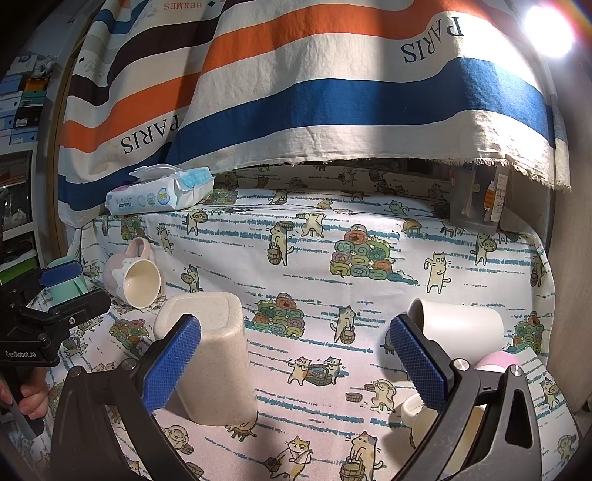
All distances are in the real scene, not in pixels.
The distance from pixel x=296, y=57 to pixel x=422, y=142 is 0.21 m.
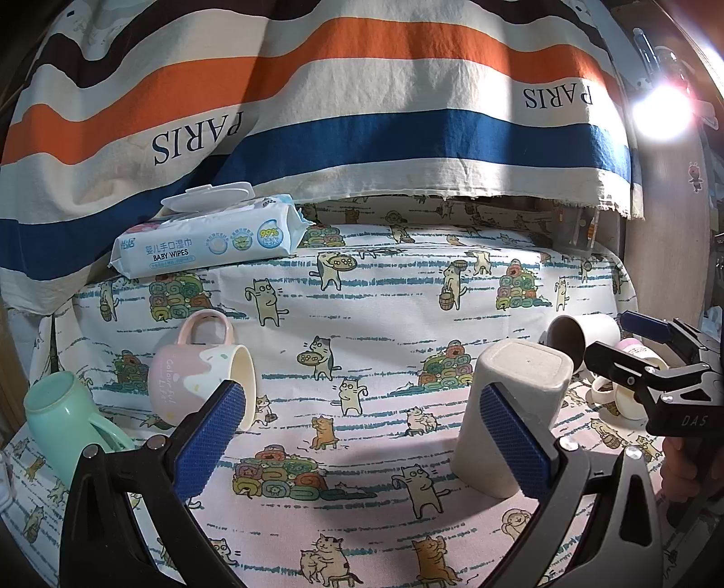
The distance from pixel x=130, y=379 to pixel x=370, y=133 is 0.43 m.
